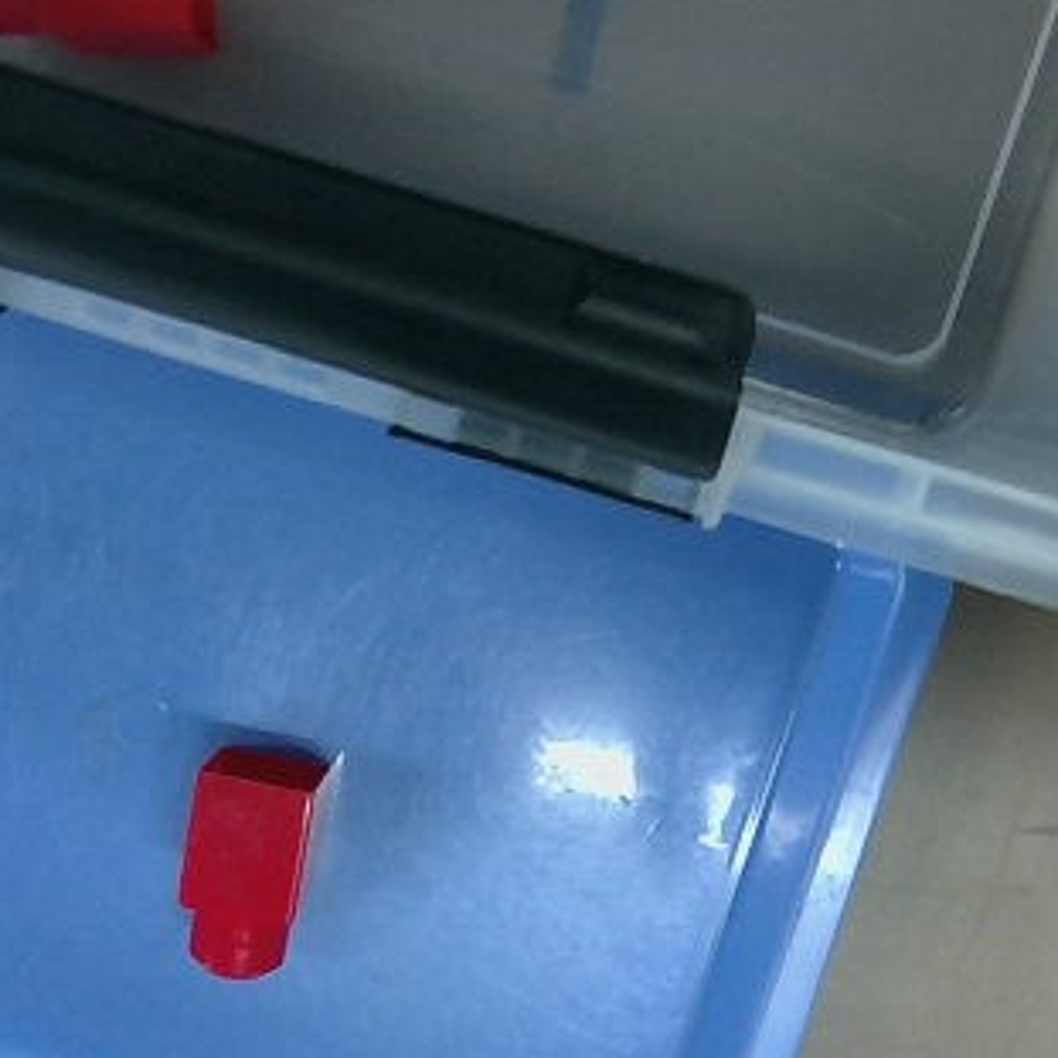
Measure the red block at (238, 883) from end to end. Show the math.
Real size ≈ 6.1 cm
Endpoints: (219, 975), (268, 749)
Size in pixels = √((268 − 219)² + (975 − 749)²) = 231 px
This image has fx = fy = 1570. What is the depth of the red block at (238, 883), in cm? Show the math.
Distance = focal length × real size ÷ size in pixels = 1570 × 6.1 ÷ 231 = 41.5 cm
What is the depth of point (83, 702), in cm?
43.2
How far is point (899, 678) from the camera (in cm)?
40.6
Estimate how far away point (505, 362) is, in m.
0.250
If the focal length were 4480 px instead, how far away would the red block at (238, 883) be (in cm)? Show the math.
Distance = focal length × real size ÷ size in pixels = 4480 × 6.1 ÷ 231 = 118.3 cm
